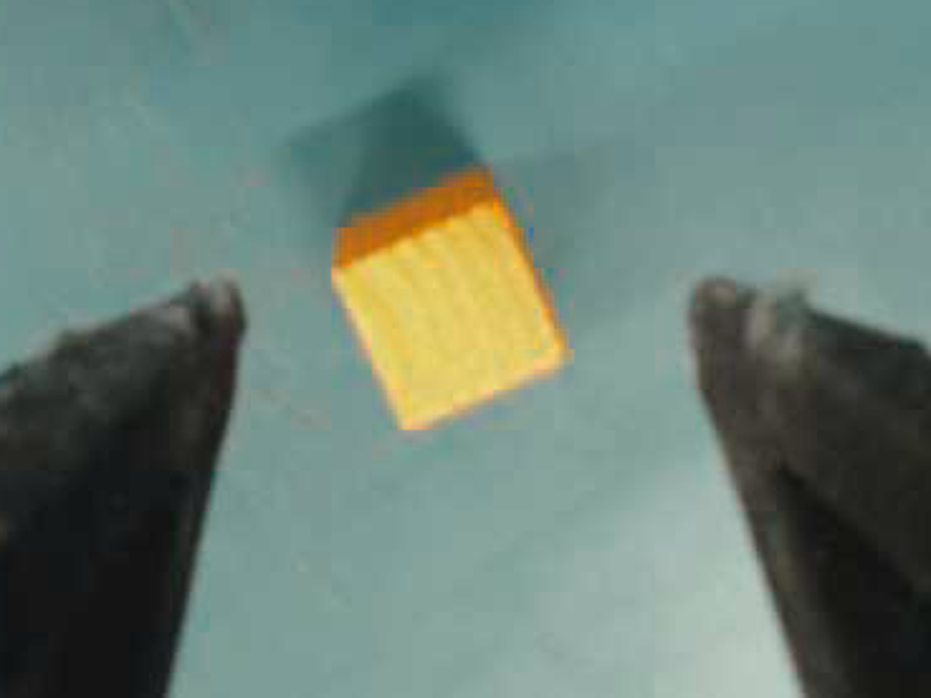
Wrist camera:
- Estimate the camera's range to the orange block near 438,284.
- Around 225 millimeters
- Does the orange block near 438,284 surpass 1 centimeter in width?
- Yep
